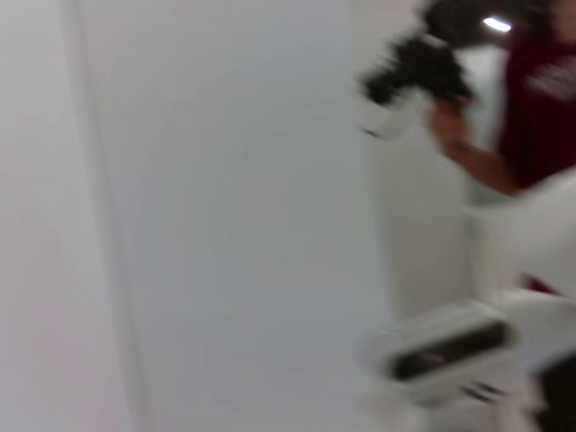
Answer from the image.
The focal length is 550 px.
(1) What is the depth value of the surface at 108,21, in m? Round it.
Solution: 0.76
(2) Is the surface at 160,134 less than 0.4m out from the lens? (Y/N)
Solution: N
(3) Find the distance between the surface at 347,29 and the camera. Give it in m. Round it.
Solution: 0.76
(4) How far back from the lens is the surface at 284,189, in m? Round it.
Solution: 0.77
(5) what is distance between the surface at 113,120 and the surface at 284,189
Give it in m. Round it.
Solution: 0.26
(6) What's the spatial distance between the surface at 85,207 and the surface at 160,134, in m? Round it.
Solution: 0.14
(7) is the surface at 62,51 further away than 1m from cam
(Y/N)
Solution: N
